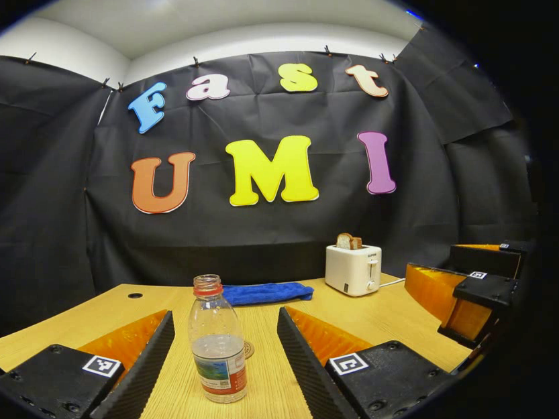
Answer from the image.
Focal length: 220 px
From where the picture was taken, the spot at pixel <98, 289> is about 567 mm away.
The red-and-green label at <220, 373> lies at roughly 144 mm from the camera.
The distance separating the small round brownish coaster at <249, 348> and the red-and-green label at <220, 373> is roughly 180 mm.
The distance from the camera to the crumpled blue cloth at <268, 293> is 573 mm.
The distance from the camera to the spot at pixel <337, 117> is 835 mm.
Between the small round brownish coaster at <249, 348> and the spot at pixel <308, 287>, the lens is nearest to the small round brownish coaster at <249, 348>.
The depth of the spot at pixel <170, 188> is 722 mm.
